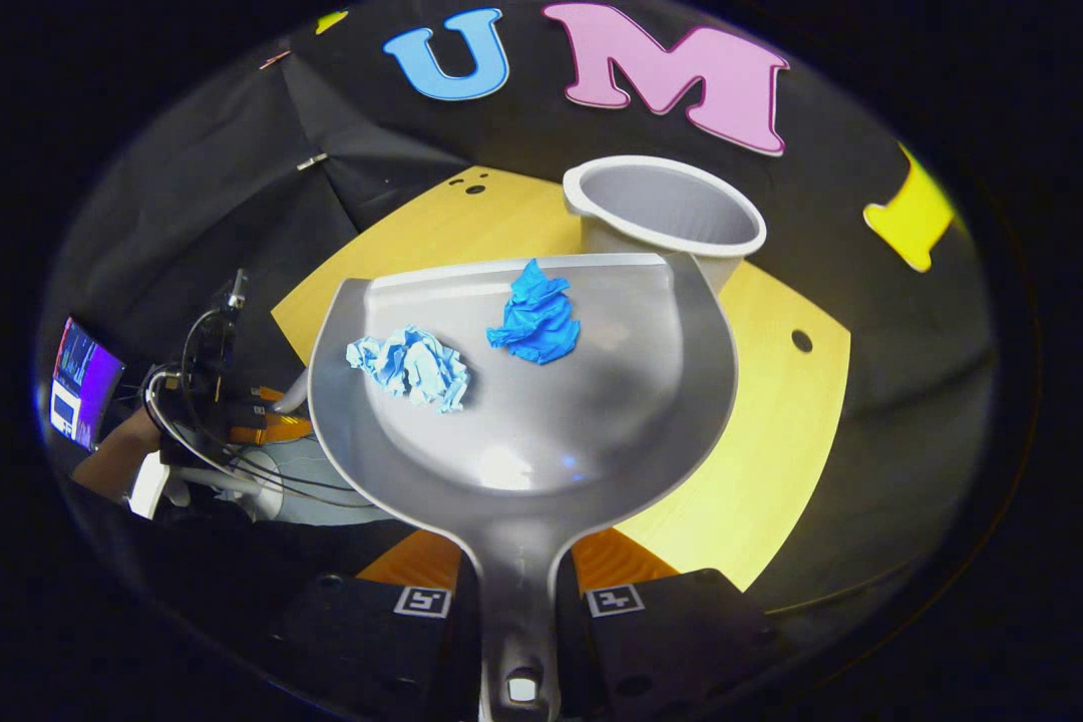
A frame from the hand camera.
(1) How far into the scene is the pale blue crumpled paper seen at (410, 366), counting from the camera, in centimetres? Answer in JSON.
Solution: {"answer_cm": 16.7}
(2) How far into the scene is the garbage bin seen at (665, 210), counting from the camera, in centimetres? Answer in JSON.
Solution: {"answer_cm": 32.4}
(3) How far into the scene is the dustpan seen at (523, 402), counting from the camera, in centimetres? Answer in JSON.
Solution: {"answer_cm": 16.3}
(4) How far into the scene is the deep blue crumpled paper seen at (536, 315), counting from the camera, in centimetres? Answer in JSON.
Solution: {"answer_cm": 16.6}
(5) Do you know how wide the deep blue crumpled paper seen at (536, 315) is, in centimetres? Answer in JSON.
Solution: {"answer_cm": 4.3}
